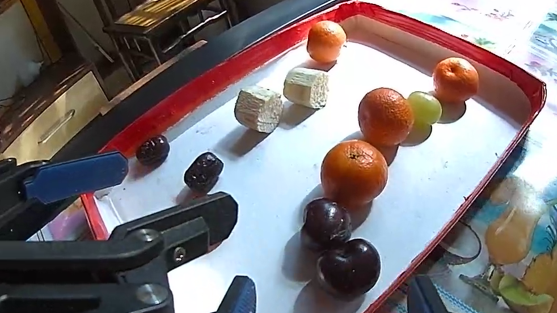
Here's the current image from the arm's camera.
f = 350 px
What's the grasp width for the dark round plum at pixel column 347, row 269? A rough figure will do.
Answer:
3 centimeters
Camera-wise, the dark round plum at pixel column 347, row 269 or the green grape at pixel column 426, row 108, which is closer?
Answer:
The dark round plum
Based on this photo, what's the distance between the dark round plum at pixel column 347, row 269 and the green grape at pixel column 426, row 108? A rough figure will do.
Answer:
13 centimeters
